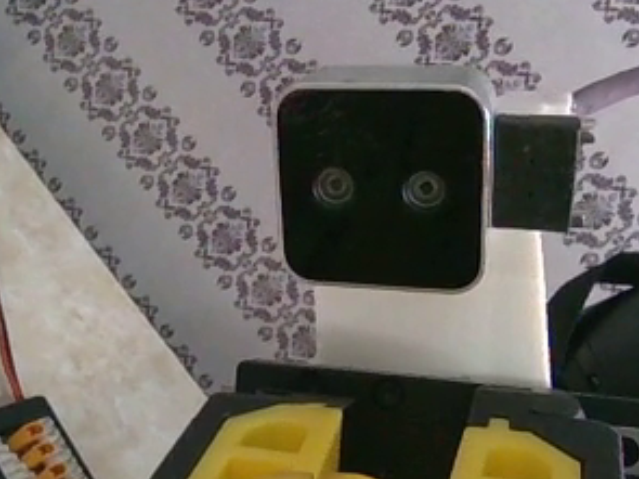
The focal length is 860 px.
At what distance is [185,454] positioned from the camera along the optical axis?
142 millimetres

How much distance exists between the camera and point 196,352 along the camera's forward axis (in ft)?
2.634

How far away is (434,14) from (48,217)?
363mm

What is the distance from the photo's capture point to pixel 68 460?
52.2 centimetres

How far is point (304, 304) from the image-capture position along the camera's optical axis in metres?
0.768

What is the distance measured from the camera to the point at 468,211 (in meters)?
0.163

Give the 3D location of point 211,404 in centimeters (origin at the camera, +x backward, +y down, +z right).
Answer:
(-15.9, 3.0, -2.0)

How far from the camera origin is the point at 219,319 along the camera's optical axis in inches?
31.20

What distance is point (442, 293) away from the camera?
17.0cm

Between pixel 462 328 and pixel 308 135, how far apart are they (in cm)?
5.0

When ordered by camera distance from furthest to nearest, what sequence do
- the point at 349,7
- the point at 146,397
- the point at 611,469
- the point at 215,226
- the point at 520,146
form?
the point at 215,226, the point at 349,7, the point at 146,397, the point at 520,146, the point at 611,469

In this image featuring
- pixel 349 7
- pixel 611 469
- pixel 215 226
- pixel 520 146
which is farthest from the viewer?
pixel 215 226

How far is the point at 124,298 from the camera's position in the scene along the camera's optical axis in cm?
72.2

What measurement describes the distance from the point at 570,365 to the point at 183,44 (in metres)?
0.598

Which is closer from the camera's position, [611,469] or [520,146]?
[611,469]

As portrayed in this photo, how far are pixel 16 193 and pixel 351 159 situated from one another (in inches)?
23.16

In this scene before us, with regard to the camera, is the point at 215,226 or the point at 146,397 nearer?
the point at 146,397

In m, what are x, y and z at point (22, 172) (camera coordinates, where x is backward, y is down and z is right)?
(-0.726, -0.058, -0.255)

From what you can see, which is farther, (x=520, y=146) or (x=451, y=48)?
(x=451, y=48)

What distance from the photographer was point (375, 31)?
71.6 centimetres

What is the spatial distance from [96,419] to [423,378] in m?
0.468

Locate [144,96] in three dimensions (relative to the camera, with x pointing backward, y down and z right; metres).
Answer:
(-0.784, -0.133, -0.163)

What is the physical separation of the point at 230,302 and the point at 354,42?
260 mm
